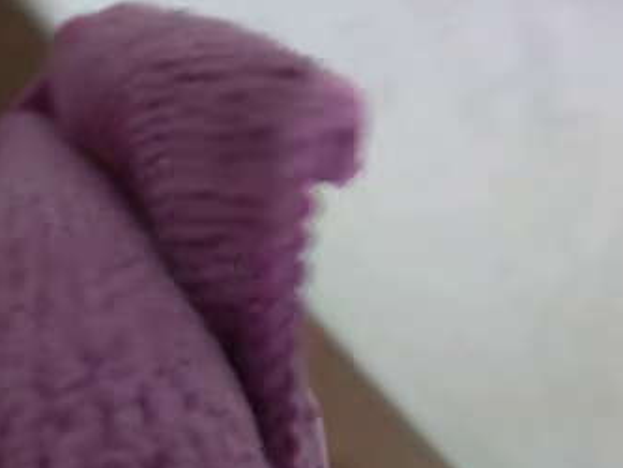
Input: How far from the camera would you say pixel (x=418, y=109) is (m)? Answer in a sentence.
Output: In this image, the depth of pixel (x=418, y=109) is roughly 0.269 meters.
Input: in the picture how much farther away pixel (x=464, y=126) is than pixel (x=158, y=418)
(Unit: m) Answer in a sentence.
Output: Depth-wise, pixel (x=464, y=126) exceeds pixel (x=158, y=418) by 0.214 meters.
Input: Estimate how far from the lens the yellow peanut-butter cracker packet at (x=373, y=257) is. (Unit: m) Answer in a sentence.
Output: This photo doesn't show any yellow peanut-butter cracker packet.
